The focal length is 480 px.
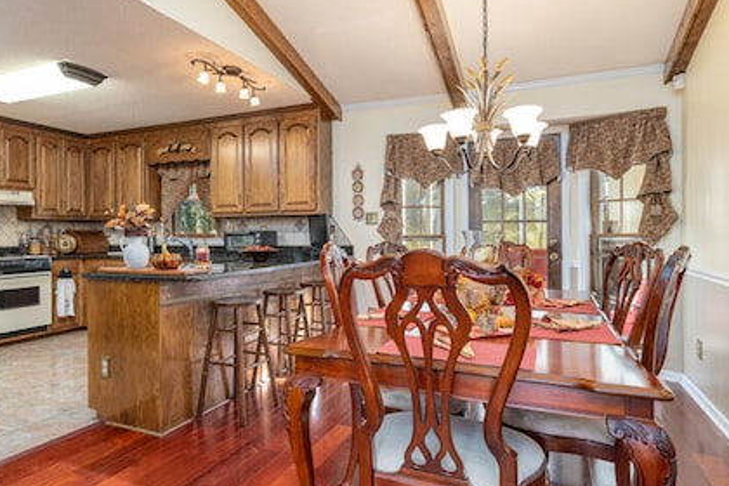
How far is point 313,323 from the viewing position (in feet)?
13.5

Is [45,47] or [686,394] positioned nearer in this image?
[45,47]

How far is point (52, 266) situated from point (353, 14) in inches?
162

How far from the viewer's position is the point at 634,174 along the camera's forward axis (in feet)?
13.3

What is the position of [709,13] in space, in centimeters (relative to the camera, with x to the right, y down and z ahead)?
(217, -146, 326)

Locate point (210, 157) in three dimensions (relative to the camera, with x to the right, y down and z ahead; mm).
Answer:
(-1640, -907, 4974)

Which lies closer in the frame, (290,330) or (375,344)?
(375,344)

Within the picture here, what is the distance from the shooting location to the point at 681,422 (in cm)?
302

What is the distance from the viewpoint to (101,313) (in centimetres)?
282

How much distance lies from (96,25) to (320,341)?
2.40m

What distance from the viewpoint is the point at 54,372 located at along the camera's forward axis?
3678mm

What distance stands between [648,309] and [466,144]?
111 cm

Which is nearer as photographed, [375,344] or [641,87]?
[375,344]

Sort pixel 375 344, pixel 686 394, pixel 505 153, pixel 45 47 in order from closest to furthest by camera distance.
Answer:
pixel 375 344, pixel 45 47, pixel 686 394, pixel 505 153

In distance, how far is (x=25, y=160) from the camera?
489 cm

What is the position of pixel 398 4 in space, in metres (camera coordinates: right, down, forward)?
(0.22, -1.64, 3.34)

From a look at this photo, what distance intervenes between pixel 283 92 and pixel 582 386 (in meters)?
3.58

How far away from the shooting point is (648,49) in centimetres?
377

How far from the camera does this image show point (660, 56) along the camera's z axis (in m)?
3.84

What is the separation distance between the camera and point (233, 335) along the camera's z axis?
122 inches

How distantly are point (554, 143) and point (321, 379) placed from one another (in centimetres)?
348

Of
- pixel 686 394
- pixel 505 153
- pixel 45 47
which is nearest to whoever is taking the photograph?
pixel 45 47

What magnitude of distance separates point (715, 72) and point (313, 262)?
3081 millimetres
